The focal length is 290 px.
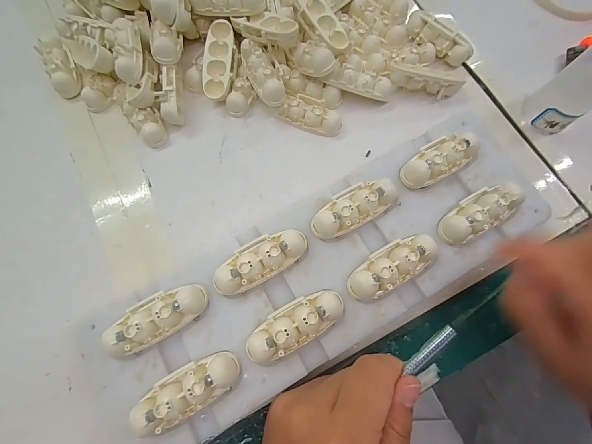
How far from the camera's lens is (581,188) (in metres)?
0.232

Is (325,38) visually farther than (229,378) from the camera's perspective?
Yes

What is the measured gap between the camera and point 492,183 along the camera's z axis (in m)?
0.207

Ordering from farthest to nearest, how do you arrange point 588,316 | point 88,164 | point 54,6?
point 54,6, point 88,164, point 588,316

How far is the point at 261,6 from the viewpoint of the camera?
0.760ft

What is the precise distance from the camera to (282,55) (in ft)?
0.811

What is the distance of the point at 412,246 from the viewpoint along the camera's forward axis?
0.186 meters

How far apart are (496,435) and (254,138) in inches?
46.15

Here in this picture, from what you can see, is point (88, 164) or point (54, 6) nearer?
point (88, 164)

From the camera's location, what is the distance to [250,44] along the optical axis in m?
0.232

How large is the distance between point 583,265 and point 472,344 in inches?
3.74

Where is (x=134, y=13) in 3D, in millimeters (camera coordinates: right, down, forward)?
(-136, -175, 244)

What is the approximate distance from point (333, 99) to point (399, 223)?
0.120 m

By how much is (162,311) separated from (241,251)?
0.058 meters

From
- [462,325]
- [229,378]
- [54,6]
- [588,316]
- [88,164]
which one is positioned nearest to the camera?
[588,316]

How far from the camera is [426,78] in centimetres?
23.4

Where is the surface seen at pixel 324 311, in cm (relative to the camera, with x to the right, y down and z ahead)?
(1.7, 5.3, 17.4)

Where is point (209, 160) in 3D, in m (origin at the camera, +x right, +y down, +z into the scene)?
(-0.070, -0.050, 0.237)

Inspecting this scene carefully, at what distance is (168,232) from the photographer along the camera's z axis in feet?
0.710

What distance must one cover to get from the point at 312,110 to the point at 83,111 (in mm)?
194

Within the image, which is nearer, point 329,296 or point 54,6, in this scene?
point 329,296

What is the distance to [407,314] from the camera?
207 mm

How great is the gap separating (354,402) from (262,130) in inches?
8.00
